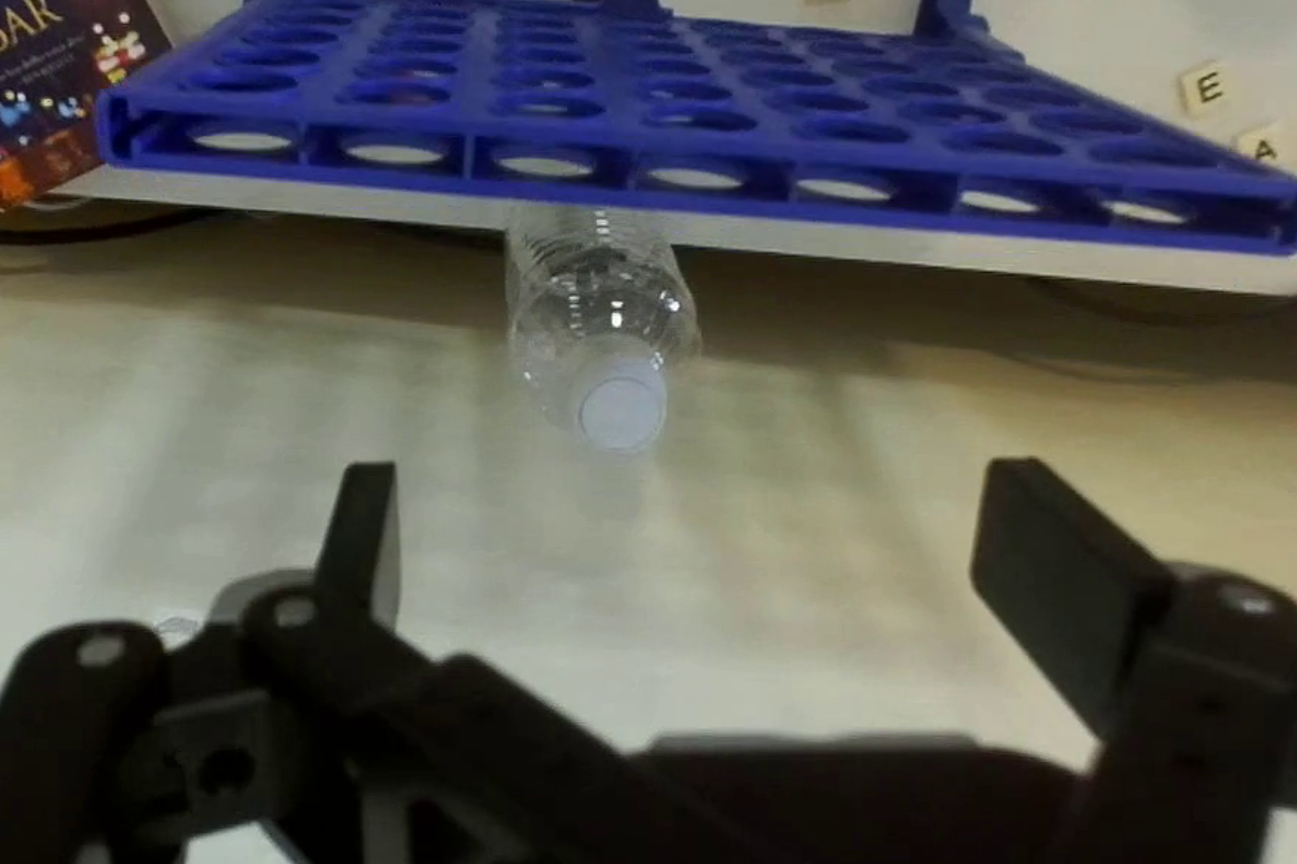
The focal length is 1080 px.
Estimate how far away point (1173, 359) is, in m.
0.575
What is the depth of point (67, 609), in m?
0.322
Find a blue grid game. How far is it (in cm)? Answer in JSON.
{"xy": [362, 84], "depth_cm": 25.2}
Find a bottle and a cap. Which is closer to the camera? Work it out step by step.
Bottle: at (599, 296), depth ≈ 34.8 cm
Cap: at (619, 392), depth ≈ 31.5 cm
Comparison: 31.5 < 34.8
Closer to the camera: cap
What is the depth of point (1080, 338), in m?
0.586
